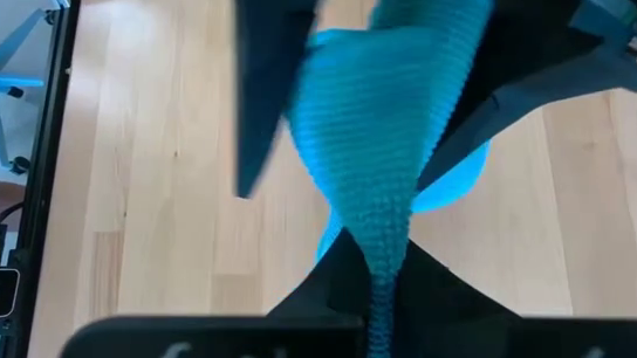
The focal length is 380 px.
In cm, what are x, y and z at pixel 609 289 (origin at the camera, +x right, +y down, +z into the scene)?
(20.9, 8.0, 25.9)

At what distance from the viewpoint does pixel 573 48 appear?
0.290 feet

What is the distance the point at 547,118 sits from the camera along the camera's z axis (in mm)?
295

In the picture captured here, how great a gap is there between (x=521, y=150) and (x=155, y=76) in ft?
1.184

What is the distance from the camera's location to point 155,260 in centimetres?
35.5

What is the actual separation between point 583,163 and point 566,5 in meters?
0.243

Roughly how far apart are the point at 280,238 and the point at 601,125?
0.275 m

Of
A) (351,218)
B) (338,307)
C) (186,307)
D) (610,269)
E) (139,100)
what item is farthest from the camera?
(139,100)

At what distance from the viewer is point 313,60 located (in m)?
0.088

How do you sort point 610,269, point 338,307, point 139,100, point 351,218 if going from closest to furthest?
1. point 338,307
2. point 351,218
3. point 610,269
4. point 139,100

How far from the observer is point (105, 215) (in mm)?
380

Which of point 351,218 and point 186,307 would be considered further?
point 186,307

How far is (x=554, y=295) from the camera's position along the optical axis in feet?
0.877

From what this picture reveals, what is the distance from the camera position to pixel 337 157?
0.290ft

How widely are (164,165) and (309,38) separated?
1.074 ft

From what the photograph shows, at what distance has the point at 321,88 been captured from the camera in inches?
3.47

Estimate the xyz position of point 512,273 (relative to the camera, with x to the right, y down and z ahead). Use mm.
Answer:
(147, 71, 278)

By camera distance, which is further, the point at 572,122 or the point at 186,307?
the point at 186,307

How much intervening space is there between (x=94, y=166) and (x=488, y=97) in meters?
0.406

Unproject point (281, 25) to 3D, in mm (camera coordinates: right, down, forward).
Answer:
(-8, -32, 80)

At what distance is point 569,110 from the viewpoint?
0.292 meters

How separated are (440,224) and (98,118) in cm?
36.3
